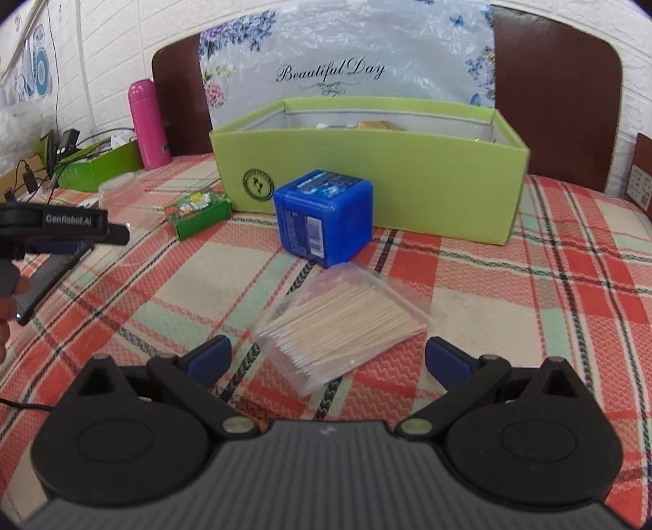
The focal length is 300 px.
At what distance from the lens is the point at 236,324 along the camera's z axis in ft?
0.611

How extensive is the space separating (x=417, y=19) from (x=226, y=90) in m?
0.339

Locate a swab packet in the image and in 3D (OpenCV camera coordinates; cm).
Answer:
(346, 323), at (1.1, 3.5, 18.1)

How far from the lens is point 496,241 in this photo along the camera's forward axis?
22.8 centimetres

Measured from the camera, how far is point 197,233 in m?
0.288

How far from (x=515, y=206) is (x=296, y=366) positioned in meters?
0.199

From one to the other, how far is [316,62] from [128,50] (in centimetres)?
52.8

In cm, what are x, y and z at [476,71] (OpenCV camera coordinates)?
(20.0, -25.9, 30.9)

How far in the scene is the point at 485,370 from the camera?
0.078 m

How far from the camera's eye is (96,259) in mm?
272

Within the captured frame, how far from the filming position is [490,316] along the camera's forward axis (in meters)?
0.173

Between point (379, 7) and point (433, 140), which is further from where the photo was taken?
point (379, 7)

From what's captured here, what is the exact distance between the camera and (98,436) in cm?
4.1

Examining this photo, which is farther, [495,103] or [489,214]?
[495,103]

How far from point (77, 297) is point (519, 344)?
368 millimetres

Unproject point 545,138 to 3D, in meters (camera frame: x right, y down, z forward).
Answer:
(0.307, -0.179, 0.318)

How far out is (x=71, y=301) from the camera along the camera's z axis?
0.216m

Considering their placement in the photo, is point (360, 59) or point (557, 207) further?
point (360, 59)
